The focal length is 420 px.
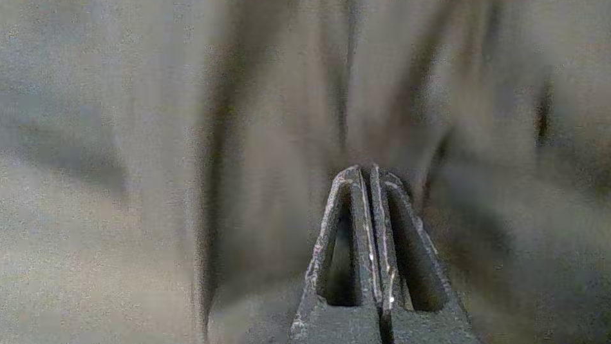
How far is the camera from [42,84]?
6.20 inches

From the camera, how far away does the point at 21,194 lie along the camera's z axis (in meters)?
0.163

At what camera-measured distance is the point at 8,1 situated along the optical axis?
15.1 cm

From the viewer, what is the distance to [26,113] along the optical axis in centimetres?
16.0

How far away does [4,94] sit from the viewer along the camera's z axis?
0.522 ft

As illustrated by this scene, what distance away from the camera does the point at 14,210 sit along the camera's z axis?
165 mm

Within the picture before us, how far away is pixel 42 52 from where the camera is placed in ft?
0.509
